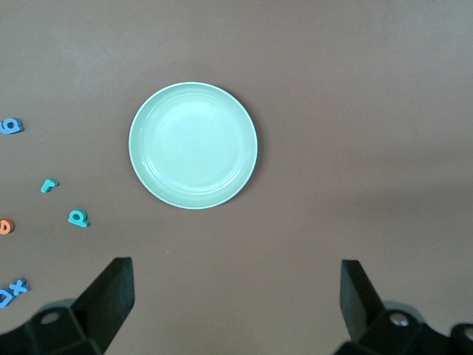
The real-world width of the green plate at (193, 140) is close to 7.8 inches.
